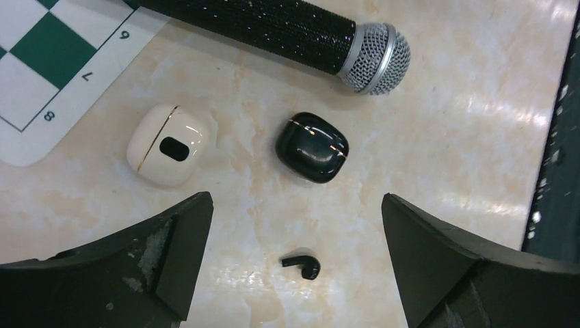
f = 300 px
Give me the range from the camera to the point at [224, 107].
8.8 inches
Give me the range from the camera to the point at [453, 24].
10.2 inches
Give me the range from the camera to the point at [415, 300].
4.2 inches
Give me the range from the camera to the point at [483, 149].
10.8 inches
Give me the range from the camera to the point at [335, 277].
9.9 inches
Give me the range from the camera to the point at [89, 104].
8.0 inches
